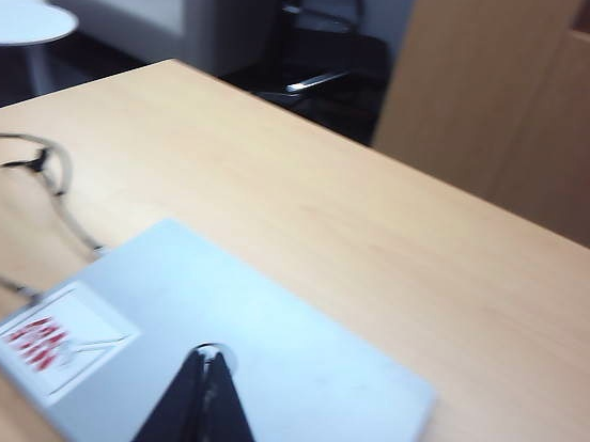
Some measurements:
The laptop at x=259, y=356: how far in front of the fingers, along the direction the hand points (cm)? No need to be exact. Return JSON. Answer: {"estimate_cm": 22}
